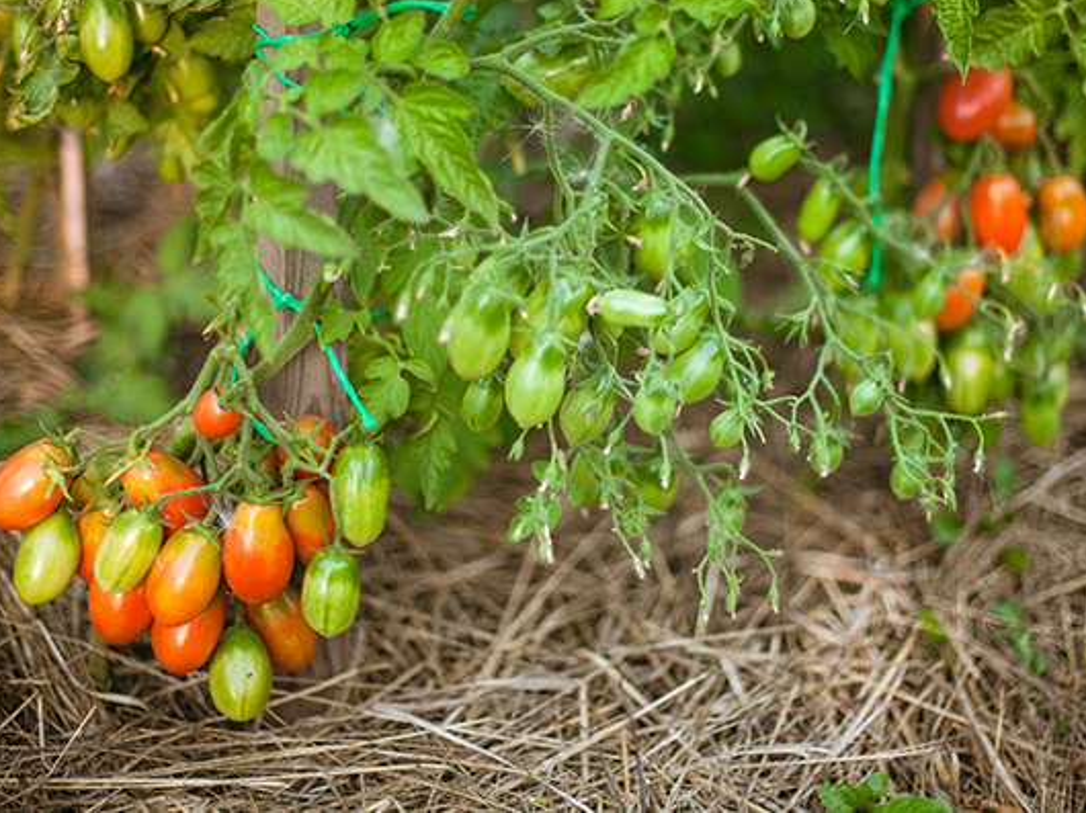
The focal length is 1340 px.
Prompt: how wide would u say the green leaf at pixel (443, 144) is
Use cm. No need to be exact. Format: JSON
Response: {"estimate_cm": 4}

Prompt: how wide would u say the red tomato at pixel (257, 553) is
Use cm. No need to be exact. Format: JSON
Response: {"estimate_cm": 4}

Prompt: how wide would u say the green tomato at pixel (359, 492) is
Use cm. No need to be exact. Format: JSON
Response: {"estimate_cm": 3}

